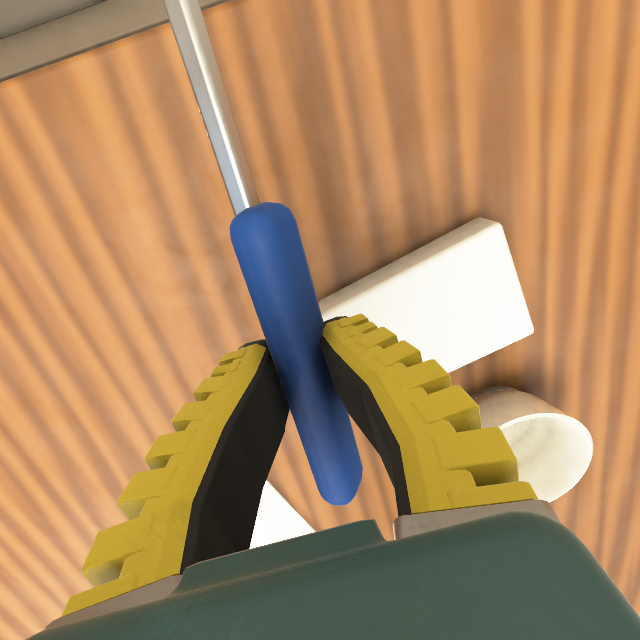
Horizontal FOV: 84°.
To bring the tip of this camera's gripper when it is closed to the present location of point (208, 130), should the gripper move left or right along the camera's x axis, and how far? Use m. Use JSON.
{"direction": "left", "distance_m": 0.026}

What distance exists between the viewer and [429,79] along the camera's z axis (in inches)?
8.35

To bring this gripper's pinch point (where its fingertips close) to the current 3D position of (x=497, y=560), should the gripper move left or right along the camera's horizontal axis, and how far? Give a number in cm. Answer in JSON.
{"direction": "right", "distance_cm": 2.6}

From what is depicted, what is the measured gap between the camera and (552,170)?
237 millimetres

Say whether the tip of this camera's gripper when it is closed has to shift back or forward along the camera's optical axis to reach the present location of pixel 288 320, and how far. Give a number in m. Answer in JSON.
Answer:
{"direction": "back", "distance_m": 0.023}

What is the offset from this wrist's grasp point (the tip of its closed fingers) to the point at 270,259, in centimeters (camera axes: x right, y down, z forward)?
(-0.9, -3.7, -3.1)

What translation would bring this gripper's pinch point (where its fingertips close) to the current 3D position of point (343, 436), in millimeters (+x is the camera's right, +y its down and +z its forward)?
(16, 29, 4)

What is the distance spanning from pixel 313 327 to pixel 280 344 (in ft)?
0.043

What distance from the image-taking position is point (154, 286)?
0.829 feet

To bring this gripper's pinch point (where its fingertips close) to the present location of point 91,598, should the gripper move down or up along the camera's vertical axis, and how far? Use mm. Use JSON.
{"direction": "down", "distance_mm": 30}

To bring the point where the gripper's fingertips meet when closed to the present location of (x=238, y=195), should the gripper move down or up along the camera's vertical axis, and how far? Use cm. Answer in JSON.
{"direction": "up", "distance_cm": 5.7}

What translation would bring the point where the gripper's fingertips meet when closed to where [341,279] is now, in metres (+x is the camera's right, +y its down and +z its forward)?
(0.022, -0.048, 0.120)

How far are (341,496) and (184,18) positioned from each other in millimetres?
169

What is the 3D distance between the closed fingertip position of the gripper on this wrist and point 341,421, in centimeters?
2.7

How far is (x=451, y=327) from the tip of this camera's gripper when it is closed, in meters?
0.146

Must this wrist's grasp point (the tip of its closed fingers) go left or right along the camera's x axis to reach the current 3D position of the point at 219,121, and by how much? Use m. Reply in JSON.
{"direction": "left", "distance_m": 0.022}

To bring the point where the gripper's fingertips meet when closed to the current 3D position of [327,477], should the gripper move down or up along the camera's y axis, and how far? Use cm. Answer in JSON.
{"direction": "down", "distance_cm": 4.6}

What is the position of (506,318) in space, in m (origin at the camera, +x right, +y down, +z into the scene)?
(0.130, -0.001, 0.246)

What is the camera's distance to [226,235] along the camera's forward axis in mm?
241
